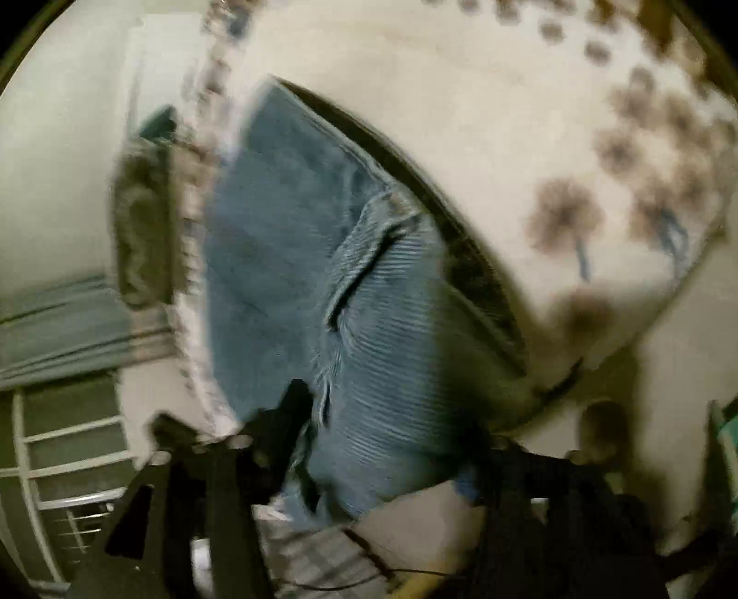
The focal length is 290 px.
Measured from the camera, pixel (587, 181) is 7.3 cm away.
Measured from the camera, pixel (403, 376) is 8.9 cm away.
Measured from the camera, pixel (447, 323) is 8.9 cm away.
Measured from the camera, pixel (375, 377) is 9.3 cm away.
Measured from the camera, pixel (551, 227) is 8.9 cm away.
Measured from the camera, pixel (171, 366) is 187.5 cm away.
The range from the camera to pixel (316, 100) is 13.9 cm.
